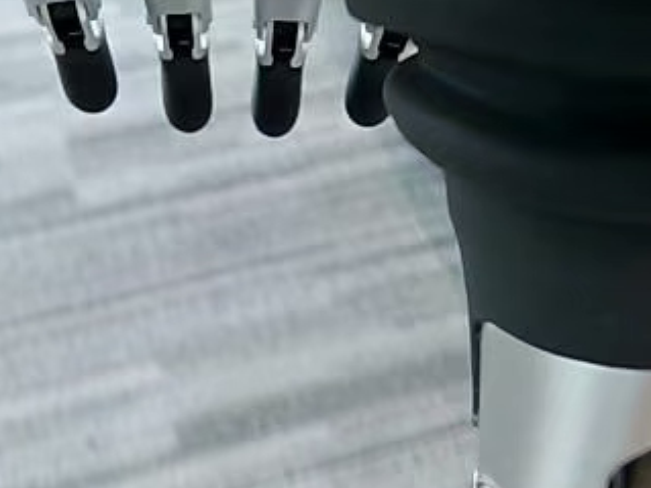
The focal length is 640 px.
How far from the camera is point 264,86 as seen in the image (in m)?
0.185

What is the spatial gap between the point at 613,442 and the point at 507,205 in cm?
2.9

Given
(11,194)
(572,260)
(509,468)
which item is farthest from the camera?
(11,194)

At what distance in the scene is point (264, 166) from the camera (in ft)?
2.381

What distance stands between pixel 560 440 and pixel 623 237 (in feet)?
0.089

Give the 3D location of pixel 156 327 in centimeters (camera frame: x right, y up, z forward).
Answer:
(-16.3, -8.1, 60.3)

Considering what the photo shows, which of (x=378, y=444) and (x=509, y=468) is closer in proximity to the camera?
(x=509, y=468)

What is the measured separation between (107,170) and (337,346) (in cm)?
32.6

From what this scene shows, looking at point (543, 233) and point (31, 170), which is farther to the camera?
point (31, 170)

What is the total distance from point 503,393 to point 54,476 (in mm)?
539

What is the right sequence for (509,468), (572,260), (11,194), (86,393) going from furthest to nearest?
(11,194) > (86,393) > (509,468) > (572,260)

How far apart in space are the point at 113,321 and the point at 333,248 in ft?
0.778

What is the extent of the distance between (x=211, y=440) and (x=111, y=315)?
0.159 metres

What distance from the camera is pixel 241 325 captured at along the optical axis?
615 millimetres

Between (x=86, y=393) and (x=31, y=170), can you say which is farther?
(x=31, y=170)

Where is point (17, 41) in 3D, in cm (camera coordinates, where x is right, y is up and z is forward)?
(-40.3, 26.7, 79.8)

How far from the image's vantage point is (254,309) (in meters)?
0.625

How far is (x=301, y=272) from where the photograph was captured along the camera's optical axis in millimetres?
654

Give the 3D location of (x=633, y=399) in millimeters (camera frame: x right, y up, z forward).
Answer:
(30, -15, 69)

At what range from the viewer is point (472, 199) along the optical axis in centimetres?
6.7

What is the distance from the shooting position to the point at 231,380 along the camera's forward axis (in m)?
0.583

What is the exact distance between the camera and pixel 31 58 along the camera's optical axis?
0.784m

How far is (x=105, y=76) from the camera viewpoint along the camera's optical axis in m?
0.161
